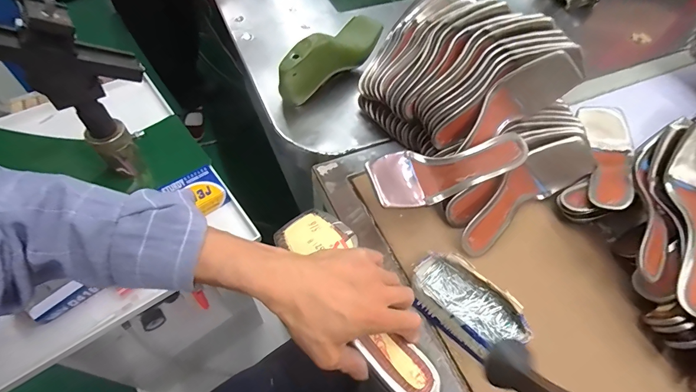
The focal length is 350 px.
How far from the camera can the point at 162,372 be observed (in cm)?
78.8

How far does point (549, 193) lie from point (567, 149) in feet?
0.216

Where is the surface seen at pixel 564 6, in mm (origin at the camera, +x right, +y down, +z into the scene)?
(520, -454, 837)

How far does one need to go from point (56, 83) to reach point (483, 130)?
1.807 ft

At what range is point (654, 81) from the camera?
0.684 metres

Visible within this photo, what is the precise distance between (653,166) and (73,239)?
0.620 m

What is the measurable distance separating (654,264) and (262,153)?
1.445 meters

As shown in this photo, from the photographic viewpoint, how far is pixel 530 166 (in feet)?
1.619

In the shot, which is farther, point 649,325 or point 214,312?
point 214,312

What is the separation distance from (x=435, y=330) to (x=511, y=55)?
1.246 feet

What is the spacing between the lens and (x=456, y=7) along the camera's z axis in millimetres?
546

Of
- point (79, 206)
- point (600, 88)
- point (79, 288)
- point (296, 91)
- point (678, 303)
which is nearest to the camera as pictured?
point (79, 206)

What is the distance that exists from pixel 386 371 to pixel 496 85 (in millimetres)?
390

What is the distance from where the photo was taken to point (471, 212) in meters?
0.471

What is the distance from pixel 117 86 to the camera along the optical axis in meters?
0.744

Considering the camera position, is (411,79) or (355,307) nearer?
(355,307)

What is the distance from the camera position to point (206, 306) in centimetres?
78.3

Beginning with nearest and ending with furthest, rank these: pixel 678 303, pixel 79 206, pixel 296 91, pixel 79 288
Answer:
pixel 79 206
pixel 678 303
pixel 79 288
pixel 296 91

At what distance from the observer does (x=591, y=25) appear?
88.4 centimetres

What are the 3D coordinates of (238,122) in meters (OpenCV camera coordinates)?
(-0.495, -0.334, 1.588)

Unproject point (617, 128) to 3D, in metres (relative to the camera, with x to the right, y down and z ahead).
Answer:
(0.419, -0.104, 0.543)

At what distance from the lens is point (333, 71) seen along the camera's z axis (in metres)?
0.610

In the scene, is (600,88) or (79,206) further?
(600,88)
